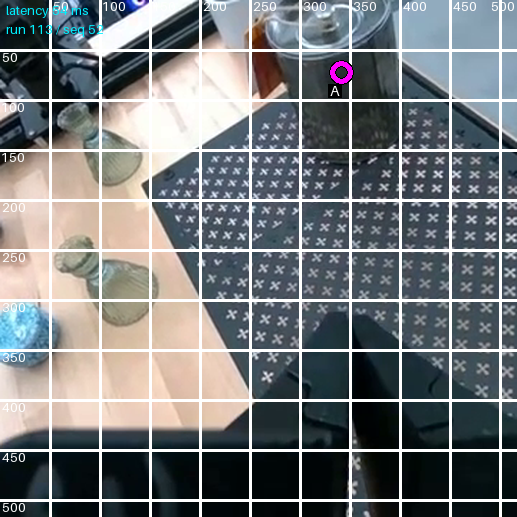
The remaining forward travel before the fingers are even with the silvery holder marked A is 18.4 centimetres.
